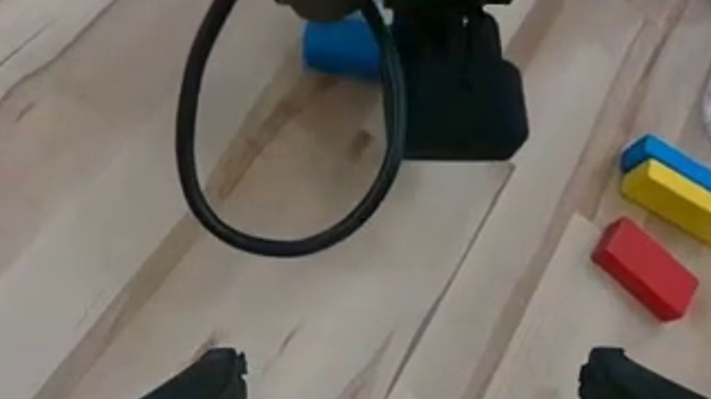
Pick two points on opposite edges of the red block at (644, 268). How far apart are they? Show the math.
Real span ≈ 6.4 cm
Edge pixels: (604, 232), (687, 306)
Span in pixels = √((687 − 604)² + (306 − 232)²) = 111 px
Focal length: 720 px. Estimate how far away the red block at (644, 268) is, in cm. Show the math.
Depth = focal length × real span / span in pixels = 720 × 6.4 / 111 = 41.5 cm
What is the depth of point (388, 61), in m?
0.314
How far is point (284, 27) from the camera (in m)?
0.406
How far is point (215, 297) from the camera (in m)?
0.341
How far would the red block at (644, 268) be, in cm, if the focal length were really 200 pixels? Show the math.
Depth = focal length × real span / span in pixels = 200 × 6.4 / 111 = 11.5 cm
